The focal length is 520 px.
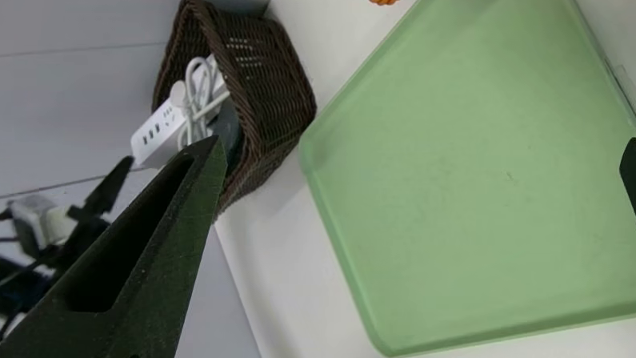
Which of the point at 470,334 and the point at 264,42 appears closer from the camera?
the point at 470,334

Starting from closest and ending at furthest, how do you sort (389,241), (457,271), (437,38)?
1. (437,38)
2. (457,271)
3. (389,241)

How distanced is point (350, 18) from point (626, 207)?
30.8 centimetres

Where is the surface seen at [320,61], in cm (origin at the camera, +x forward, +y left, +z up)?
(55.9, -0.4, 12.6)

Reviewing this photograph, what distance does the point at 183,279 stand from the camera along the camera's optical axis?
97 mm

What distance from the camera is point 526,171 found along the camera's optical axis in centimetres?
35.6

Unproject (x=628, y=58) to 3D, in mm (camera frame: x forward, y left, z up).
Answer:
(278, -178, 69)

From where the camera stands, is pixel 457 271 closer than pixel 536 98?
No

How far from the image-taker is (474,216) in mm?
409

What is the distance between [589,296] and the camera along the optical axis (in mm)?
332

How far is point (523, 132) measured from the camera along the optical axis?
1.149ft

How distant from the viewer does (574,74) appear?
309 millimetres

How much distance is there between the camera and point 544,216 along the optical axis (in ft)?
1.15

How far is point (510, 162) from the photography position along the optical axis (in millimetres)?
366

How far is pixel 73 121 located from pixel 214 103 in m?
0.26

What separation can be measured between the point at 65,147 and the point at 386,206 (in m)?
0.53

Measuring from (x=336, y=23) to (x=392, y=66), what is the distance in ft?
0.31

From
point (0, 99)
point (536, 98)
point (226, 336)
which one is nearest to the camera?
point (536, 98)

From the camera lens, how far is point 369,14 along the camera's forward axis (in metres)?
0.47

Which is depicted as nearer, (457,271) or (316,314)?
(457,271)

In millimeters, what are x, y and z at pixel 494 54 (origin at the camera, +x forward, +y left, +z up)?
(358, -126, 88)

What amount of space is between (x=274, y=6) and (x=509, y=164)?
369 millimetres

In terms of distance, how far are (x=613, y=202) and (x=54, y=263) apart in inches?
20.13
